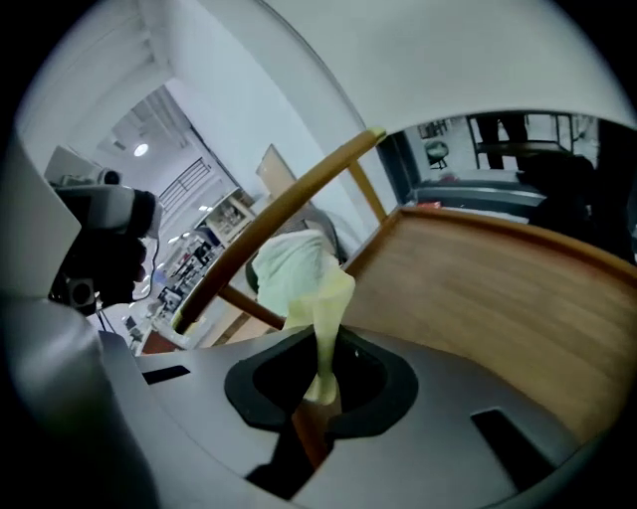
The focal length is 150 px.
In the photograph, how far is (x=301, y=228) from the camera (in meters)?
0.79

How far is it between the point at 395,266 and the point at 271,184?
115.0 centimetres

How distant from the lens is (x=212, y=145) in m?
1.57

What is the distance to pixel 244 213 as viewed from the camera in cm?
139.0

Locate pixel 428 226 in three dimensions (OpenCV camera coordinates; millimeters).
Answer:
(139, -36, 178)

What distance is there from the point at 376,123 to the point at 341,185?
25.8 cm

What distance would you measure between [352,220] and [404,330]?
1.802 ft

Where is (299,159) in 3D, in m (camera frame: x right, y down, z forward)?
(-0.108, -0.389, 0.565)

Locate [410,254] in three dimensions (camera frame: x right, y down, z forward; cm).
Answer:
(10.5, 0.2, 17.0)

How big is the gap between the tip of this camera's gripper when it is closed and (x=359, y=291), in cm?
8.9

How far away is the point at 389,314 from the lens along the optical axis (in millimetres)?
139

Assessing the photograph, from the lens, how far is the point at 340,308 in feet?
0.35

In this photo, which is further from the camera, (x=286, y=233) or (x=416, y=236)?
(x=286, y=233)

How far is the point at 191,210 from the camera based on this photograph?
13.483ft

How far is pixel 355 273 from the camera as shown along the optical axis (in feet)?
0.66

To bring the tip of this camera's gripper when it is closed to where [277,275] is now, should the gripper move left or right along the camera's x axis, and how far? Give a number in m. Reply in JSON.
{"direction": "left", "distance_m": 0.191}

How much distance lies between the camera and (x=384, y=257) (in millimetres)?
192

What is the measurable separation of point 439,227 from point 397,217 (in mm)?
66

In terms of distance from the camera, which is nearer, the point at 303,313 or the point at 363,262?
the point at 303,313

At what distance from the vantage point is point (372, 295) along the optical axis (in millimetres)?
166

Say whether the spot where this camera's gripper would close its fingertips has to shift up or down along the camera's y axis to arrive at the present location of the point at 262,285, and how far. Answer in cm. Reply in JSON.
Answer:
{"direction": "down", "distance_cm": 9.6}

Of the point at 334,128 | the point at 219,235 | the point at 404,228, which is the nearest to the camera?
the point at 404,228

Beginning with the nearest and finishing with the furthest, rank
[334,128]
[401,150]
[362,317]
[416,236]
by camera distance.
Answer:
1. [362,317]
2. [416,236]
3. [334,128]
4. [401,150]

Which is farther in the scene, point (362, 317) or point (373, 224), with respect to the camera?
point (373, 224)

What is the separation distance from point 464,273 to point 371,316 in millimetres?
104

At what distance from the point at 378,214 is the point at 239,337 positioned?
149.8 centimetres

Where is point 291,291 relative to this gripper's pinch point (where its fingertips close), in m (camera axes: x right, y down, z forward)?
(-0.117, 0.091, 0.428)
